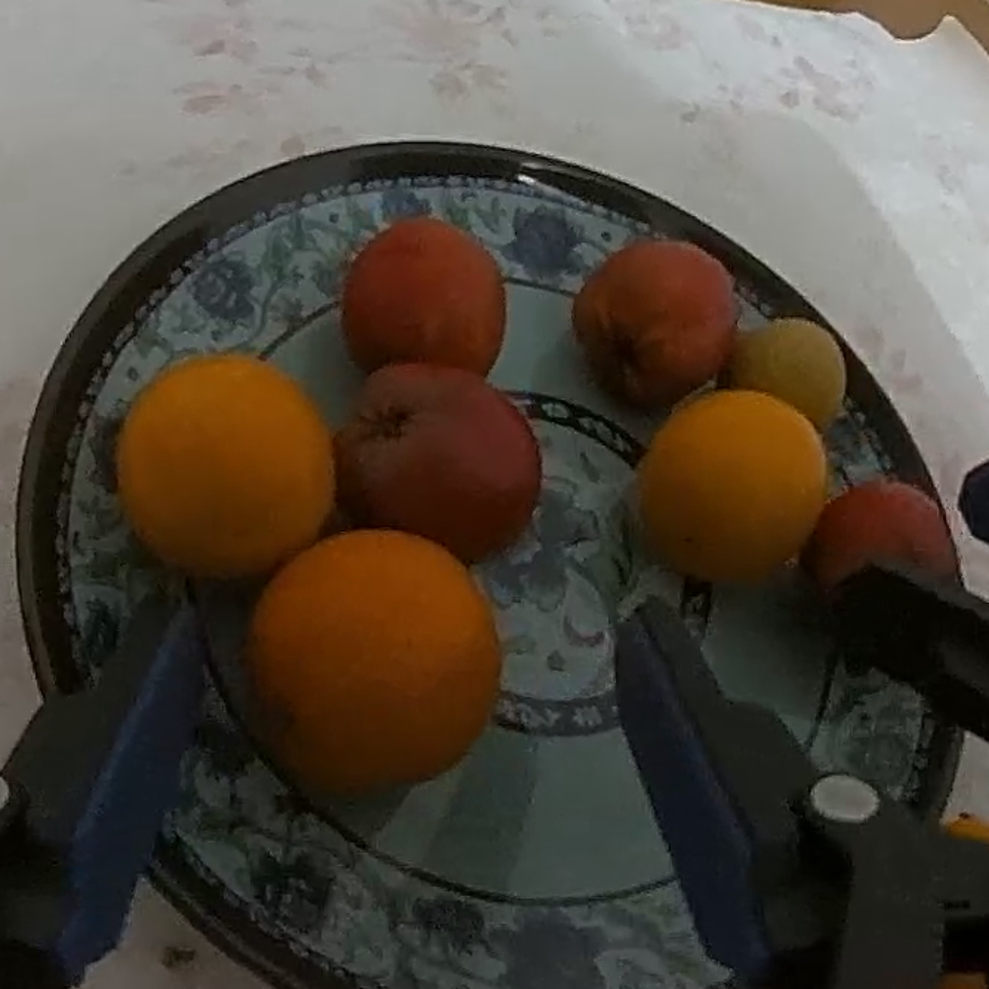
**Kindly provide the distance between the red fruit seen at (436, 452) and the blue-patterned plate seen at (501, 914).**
Straight line: 0.070 metres.

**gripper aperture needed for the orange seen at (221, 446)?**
It measures about 0.031 metres.

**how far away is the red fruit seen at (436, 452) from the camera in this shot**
Roughly 0.130 metres from the viewpoint.

